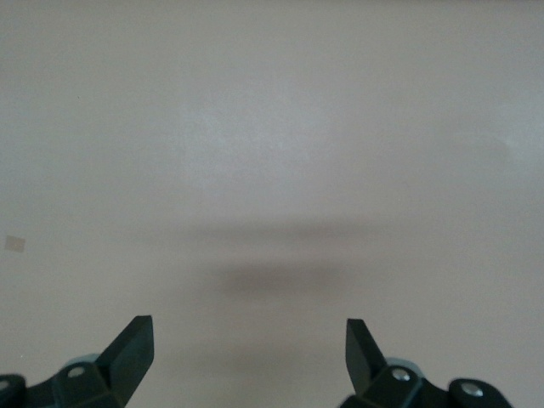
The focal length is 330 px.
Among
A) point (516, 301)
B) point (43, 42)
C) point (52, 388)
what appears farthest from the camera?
point (516, 301)

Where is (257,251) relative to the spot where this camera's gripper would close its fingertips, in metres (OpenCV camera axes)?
(-0.016, 0.017, 0.391)

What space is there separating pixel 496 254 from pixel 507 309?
10.4cm

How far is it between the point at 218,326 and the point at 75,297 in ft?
0.803

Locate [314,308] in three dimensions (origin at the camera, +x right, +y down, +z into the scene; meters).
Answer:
(0.069, 0.179, 0.568)

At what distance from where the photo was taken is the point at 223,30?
52.1 cm

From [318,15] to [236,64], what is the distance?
0.502 feet

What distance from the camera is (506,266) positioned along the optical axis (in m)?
0.578

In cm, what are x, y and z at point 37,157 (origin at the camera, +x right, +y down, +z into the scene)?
(-38.0, -7.7, 52.4)

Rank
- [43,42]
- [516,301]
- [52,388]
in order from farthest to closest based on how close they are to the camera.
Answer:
[516,301] > [43,42] > [52,388]

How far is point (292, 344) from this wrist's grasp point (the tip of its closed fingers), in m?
0.449

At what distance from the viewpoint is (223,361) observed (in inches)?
22.32

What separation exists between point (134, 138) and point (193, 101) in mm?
112

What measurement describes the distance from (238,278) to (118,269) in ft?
0.656

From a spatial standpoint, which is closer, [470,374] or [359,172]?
[359,172]

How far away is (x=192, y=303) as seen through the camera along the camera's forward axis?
21.89 inches

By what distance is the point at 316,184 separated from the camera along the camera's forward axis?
54.9 centimetres

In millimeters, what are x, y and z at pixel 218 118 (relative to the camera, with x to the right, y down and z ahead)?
(-89, -141, 532)

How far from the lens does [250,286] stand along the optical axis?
559 mm

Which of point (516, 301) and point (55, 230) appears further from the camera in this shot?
point (516, 301)

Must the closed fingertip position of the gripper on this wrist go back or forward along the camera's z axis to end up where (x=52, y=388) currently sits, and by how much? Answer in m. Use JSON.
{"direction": "back", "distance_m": 0.065}

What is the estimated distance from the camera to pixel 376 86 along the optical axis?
540mm

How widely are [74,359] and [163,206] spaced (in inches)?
12.06

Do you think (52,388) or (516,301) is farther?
(516,301)

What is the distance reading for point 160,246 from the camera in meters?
0.546

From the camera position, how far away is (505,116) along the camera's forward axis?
555mm

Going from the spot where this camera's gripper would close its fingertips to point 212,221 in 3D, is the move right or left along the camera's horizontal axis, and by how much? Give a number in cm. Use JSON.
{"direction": "left", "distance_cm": 9.2}
